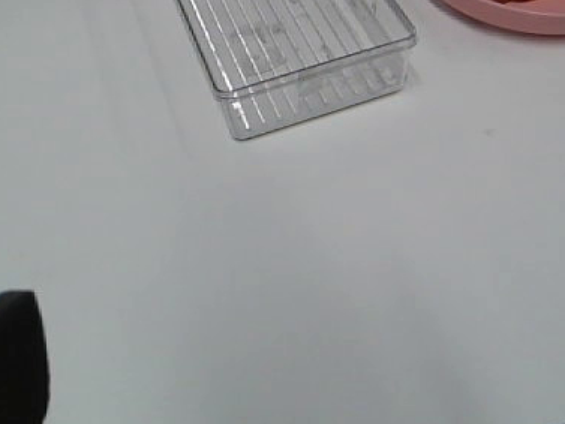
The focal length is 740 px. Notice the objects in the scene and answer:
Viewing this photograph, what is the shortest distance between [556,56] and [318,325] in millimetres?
259

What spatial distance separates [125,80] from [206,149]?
0.091 m

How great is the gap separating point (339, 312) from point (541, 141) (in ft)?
0.566

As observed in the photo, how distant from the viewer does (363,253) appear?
16.46 inches

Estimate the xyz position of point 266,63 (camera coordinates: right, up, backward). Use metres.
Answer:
(-0.012, 0.104, -0.515)

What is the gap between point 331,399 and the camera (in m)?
0.372

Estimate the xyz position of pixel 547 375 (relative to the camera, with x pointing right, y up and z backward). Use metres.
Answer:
(0.130, -0.080, -0.369)

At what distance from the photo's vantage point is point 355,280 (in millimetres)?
408

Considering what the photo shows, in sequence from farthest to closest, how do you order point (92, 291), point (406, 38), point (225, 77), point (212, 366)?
point (225, 77) → point (406, 38) → point (92, 291) → point (212, 366)

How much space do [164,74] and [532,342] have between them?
0.299 m

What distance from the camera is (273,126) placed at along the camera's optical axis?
0.475 m

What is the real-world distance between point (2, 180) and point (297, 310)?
0.681ft

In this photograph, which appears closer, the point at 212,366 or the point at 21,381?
the point at 21,381

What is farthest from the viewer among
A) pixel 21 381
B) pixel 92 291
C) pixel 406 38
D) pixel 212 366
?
pixel 406 38

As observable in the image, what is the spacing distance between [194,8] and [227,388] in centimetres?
30.2

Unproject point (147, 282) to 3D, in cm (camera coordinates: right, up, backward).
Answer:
(-7.4, -3.8, -41.9)

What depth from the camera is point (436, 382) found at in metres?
0.372

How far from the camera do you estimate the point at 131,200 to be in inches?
17.87

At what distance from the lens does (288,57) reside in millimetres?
516

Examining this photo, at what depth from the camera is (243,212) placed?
1.448ft

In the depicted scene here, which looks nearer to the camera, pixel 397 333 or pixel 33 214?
pixel 397 333

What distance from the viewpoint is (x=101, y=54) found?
533 millimetres

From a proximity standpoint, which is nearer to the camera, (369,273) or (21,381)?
(21,381)
